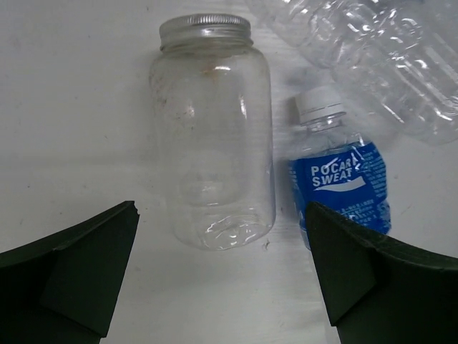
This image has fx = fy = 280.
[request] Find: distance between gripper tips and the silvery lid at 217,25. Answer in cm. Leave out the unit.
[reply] 9.6
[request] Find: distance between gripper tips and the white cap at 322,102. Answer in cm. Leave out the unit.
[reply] 10.4
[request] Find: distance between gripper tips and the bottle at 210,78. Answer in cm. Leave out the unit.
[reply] 10.1
